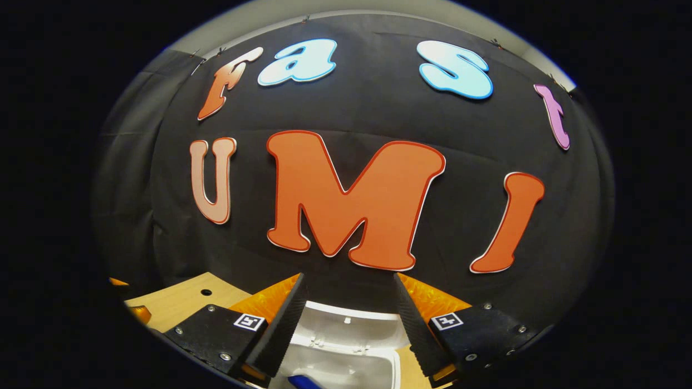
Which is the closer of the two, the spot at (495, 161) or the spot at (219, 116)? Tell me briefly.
The spot at (495, 161) is closest.
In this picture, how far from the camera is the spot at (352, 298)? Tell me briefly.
0.386 metres or so.
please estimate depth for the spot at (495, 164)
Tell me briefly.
Approximately 0.258 metres.
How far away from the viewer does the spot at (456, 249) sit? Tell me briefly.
Estimated at 0.315 metres.
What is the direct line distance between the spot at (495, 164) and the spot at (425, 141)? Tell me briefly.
About 0.162 metres apart.
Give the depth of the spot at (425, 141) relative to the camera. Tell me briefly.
It's roughly 0.284 metres from the lens.
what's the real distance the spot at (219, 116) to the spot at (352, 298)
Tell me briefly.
Around 0.698 metres.
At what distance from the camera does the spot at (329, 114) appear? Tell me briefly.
I'd say 0.317 metres.
